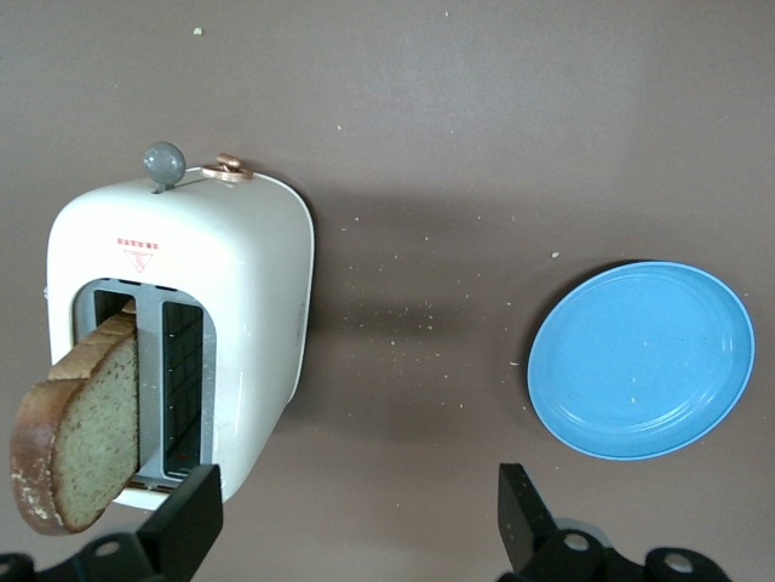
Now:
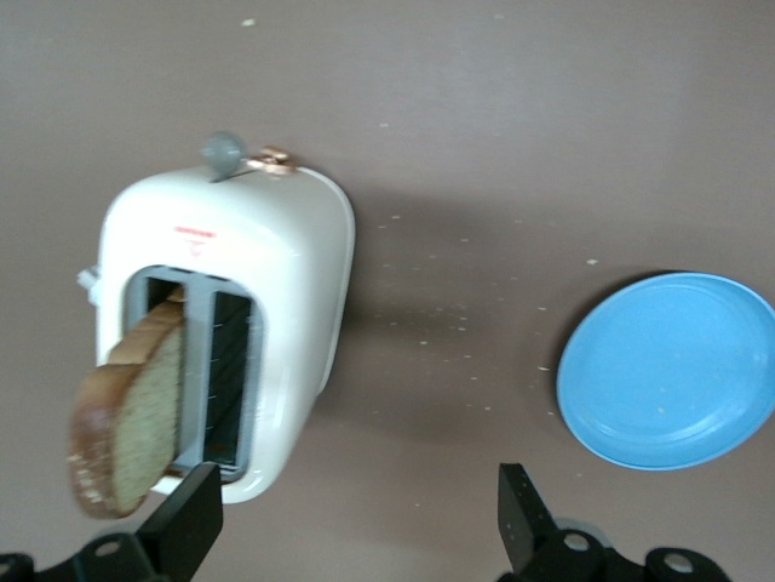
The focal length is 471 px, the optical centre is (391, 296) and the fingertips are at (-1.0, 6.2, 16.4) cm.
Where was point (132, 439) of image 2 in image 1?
[81, 453]
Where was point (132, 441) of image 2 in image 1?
[82, 456]
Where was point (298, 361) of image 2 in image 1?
[254, 369]
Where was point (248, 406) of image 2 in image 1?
[207, 415]
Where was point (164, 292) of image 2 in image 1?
[118, 304]
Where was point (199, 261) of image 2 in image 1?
[144, 272]
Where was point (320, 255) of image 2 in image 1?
[272, 261]
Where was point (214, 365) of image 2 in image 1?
[172, 375]
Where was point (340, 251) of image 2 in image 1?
[299, 256]
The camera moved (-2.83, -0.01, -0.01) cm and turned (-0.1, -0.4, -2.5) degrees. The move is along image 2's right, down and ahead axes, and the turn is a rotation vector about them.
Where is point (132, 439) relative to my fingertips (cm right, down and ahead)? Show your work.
Match in image 1: (81, 453)
Lens distortion: small
With the camera's turn undone = (81, 453) rotated by (0.1, 0.4, 2.5) degrees = (79, 438)
Parallax in x = 79 - 132 = -53 px
Pixels from centre = 79 - 391 = -312 px
Depth = (focal length * move right - pixels from centre * move ahead) / parallax = (471 * (-2.83) - (-312) * (-0.01)) / (-53) = (-1332.93 - 3.12) / (-53) = -1336.05 / (-53) = 25.2 cm
Right of the camera: about -14.1 cm
Down from the camera: about 7.7 cm
From the fingertips = (right, down, depth) - fingertips = (-14.1, 7.7, 25.2) - (-1.0, 6.2, 16.4) = (-13.1, 1.5, 8.8) cm
Is that point where the fingertips would close? no
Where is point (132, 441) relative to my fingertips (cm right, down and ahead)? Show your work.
Match in image 1: (82, 456)
Lens distortion: small
With the camera's turn undone = (82, 456) rotated by (0.1, 0.4, 2.5) degrees = (80, 441)
Parallax in x = 80 - 132 = -52 px
Pixels from centre = 80 - 391 = -311 px
Depth = (focal length * move right - pixels from centre * move ahead) / parallax = (471 * (-2.83) - (-311) * (-0.01)) / (-52) = (-1332.93 - 3.11) / (-52) = -1336.04 / (-52) = 25.7 cm
Right of the camera: about -14.3 cm
Down from the camera: about 8.0 cm
From the fingertips = (right, down, depth) - fingertips = (-14.3, 8.0, 25.7) - (-1.0, 6.2, 16.4) = (-13.3, 1.8, 9.3) cm
Is that point where the fingertips would close? no
